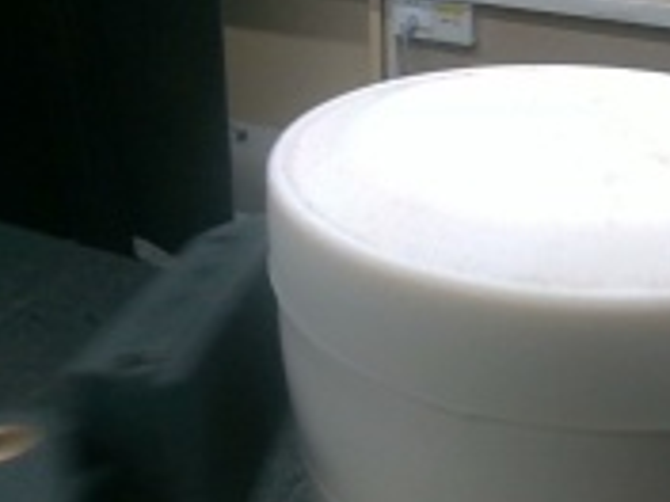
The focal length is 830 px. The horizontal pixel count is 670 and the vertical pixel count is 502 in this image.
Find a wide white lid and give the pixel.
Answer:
[580, 252]

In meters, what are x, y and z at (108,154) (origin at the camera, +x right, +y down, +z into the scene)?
(-0.410, -0.182, 1.635)

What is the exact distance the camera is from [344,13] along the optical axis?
176.1 centimetres

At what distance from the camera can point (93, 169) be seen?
1652 mm

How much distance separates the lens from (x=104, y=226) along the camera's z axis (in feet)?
5.519

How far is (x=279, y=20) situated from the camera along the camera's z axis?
1.868 metres

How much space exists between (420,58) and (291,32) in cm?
32.7

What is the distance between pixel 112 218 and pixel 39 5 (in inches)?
16.12

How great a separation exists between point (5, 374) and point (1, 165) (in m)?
1.445

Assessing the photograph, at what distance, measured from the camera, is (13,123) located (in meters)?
1.629

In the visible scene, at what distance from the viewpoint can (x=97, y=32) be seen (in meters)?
1.531

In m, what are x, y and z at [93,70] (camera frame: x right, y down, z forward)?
(-0.418, -0.322, 1.552)

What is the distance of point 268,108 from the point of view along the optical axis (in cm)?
199.5

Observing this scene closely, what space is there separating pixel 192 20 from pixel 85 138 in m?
0.351

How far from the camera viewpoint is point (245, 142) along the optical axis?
6.797 ft
